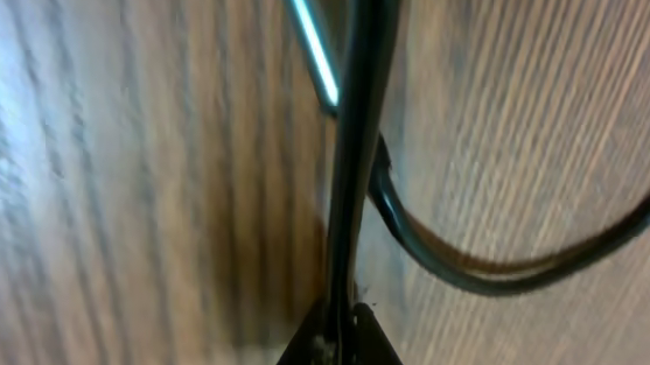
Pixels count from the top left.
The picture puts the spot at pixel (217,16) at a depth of 0.064 m.
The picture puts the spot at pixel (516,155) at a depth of 0.091 m.
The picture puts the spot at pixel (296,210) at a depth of 0.082 m.
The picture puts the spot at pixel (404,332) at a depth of 0.107 m.
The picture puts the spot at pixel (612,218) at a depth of 0.110 m.
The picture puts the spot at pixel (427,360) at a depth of 0.115 m.
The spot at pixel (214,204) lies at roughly 0.077 m from the camera.
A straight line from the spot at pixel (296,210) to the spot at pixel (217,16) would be 0.040 m long.
